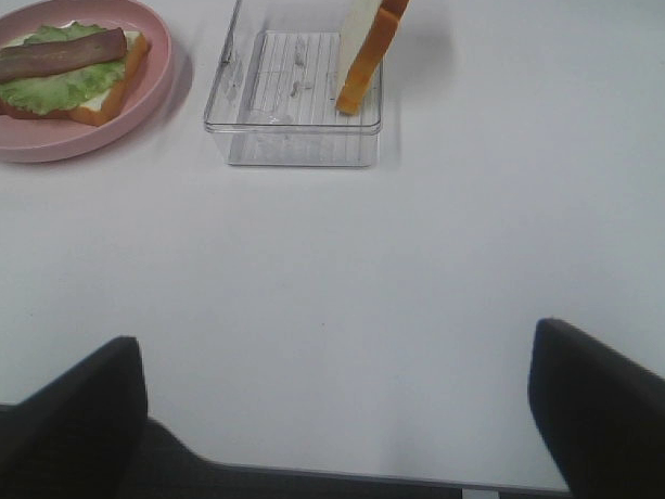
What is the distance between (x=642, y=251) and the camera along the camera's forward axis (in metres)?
0.367

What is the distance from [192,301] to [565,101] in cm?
33.5

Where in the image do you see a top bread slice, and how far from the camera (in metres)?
[365,50], 0.396 metres

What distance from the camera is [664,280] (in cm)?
35.5

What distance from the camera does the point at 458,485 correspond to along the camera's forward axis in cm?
29.8

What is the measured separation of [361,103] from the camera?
0.446m

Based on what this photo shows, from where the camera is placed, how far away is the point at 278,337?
1.137 ft

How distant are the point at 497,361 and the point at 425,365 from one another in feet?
0.140

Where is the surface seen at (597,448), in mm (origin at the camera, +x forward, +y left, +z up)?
(98, -46, -35)

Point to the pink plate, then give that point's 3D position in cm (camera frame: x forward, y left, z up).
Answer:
[161,82], at (44.6, 14.2, 13.8)

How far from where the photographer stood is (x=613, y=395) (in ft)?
0.300

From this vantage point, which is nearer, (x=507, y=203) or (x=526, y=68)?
(x=507, y=203)

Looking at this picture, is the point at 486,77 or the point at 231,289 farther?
the point at 486,77

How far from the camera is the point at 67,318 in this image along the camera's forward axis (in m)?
0.362

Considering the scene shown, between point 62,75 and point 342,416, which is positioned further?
point 62,75

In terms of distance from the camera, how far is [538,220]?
15.11 inches

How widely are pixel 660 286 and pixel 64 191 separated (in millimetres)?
428

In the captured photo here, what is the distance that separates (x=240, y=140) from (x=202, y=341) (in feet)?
0.490

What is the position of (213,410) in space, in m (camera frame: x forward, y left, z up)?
(0.324, 0.070, -0.094)
